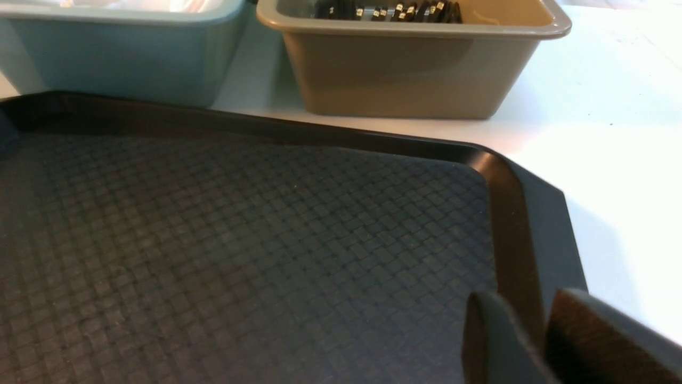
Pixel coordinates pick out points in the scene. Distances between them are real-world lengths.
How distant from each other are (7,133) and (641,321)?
0.444 metres

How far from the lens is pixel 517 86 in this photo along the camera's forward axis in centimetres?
47.6

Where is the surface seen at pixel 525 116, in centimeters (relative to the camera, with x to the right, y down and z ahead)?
(15.6, -7.6, 43.5)

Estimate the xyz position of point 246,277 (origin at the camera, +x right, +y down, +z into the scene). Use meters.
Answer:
(-0.060, 0.043, 0.276)

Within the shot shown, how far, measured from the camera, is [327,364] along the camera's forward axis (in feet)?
0.782

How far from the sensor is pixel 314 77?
37.6cm

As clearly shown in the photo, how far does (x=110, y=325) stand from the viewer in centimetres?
24.8

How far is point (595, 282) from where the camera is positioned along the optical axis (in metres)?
0.294

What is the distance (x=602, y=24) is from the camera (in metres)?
0.608

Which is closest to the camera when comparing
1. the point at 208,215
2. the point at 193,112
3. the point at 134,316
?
the point at 134,316

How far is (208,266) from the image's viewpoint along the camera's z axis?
0.280 metres

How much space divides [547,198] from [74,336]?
0.304 metres

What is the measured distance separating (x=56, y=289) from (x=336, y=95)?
0.778ft

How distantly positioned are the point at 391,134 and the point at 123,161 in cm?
19.7

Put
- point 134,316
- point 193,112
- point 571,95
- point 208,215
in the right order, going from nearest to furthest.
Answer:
point 134,316 → point 208,215 → point 193,112 → point 571,95

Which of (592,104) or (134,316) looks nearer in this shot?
(134,316)

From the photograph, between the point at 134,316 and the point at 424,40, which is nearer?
the point at 134,316

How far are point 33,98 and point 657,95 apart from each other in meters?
0.558

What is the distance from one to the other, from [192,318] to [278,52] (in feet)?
1.086

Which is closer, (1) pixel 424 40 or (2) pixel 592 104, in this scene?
(1) pixel 424 40

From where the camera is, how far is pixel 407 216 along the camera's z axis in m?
0.321

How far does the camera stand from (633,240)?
1.061ft

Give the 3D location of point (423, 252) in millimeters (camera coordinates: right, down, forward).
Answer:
(45, 32, 298)
